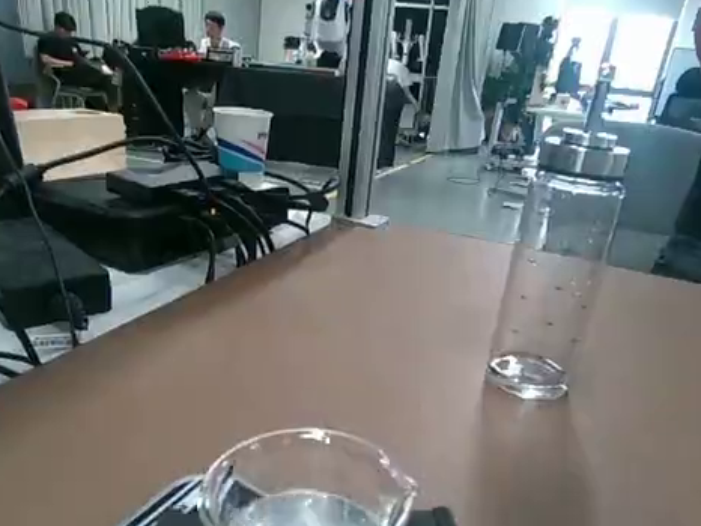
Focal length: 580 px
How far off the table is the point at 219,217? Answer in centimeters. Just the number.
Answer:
3.3
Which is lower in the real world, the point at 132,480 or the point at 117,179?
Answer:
point at 132,480
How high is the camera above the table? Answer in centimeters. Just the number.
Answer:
20.1
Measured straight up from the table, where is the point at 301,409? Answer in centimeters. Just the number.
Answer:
0.0
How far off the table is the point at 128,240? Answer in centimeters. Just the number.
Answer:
2.1
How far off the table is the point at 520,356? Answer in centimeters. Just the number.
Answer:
2.7
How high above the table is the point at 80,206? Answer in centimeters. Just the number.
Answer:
4.4
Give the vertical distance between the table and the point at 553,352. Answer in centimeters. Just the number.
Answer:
3.4
